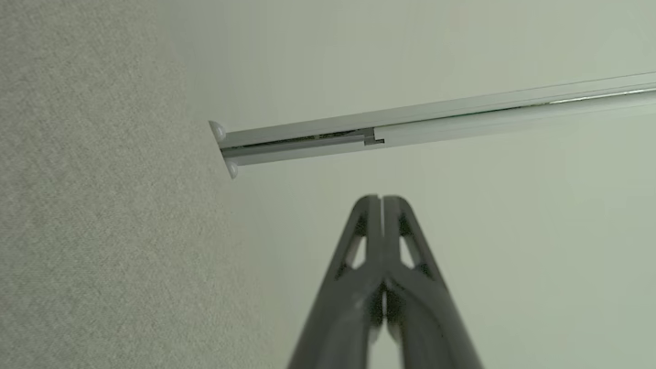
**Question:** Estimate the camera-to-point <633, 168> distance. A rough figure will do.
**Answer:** Roughly 75 cm

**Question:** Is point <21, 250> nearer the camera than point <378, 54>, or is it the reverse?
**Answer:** Point <21, 250>

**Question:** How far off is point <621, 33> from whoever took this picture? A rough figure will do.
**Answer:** Roughly 64 cm

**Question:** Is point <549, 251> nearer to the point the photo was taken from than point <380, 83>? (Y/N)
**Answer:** N

